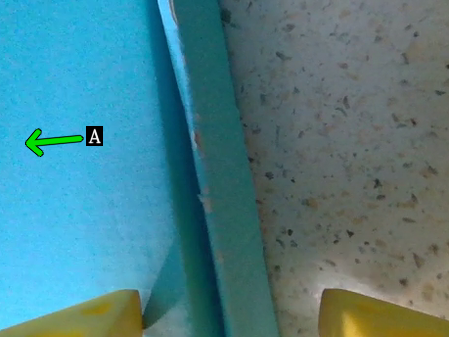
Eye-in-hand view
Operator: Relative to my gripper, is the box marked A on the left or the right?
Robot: left
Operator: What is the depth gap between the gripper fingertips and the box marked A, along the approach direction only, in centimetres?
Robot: 3.9
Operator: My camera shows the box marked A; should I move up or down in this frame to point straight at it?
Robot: up
